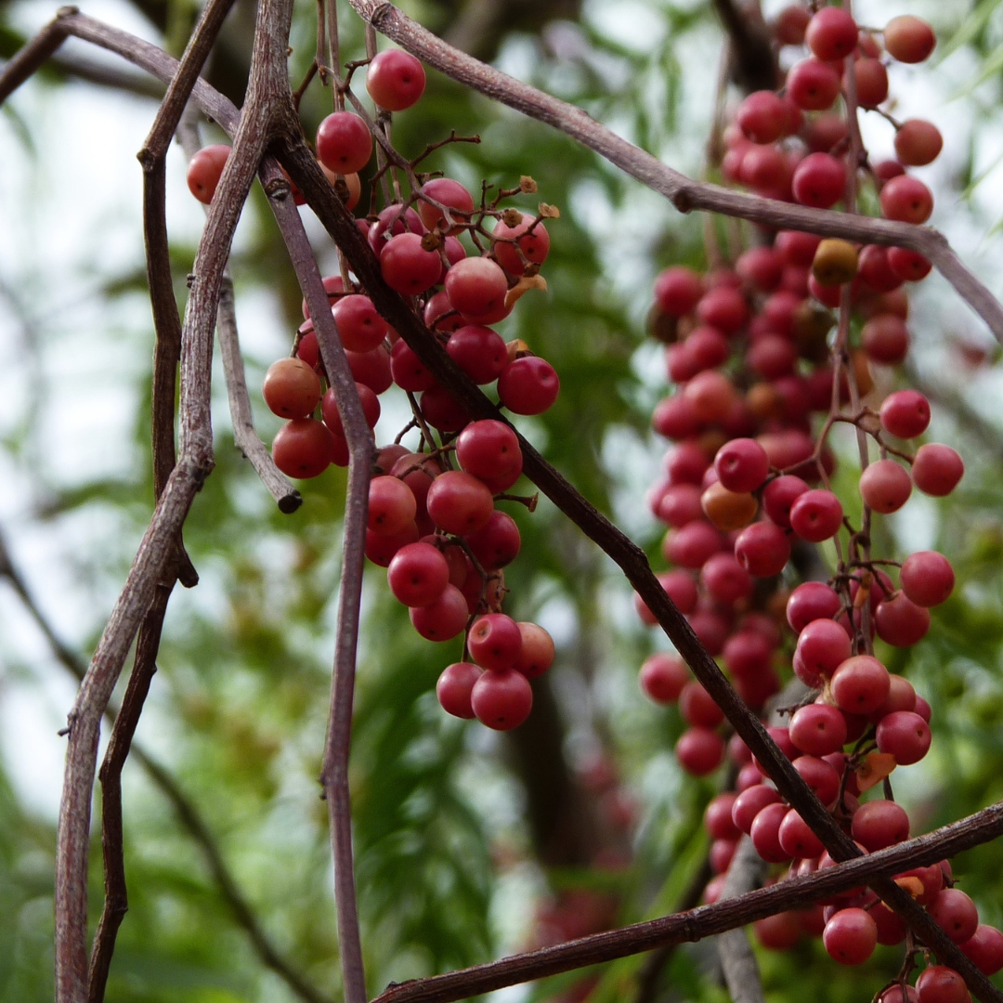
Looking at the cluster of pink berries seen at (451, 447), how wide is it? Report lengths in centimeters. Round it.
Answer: Something like 3cm.
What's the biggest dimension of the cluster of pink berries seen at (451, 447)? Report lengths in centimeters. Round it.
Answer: I make the cluster of pink berries seen at (451, 447) about 7cm.
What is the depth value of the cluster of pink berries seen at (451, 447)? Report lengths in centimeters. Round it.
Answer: It's roughly 21cm from the lens.
